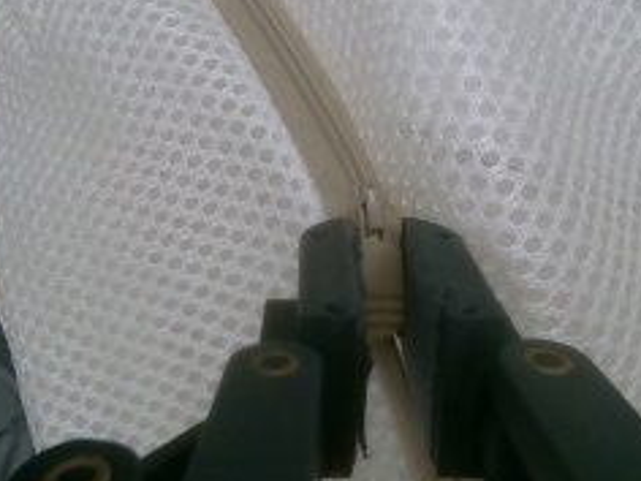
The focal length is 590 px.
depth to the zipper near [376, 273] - 0.095 m
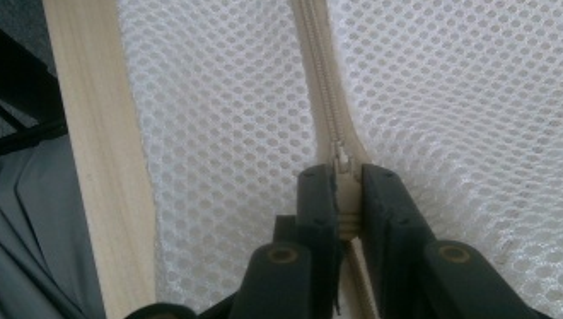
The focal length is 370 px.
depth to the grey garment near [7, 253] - 0.219 m
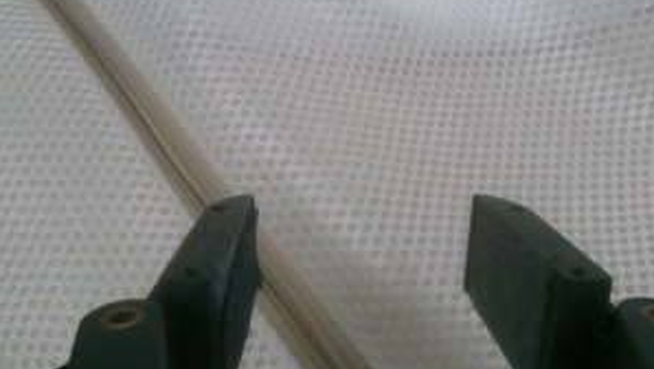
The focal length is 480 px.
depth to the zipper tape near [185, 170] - 0.171 m
